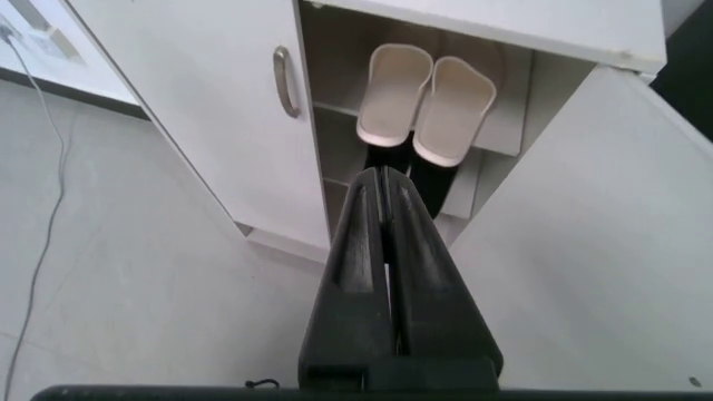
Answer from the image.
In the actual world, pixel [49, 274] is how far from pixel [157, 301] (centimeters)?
40.5 cm
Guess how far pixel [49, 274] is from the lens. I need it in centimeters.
118.6 cm
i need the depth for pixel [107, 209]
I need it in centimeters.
127.7 cm
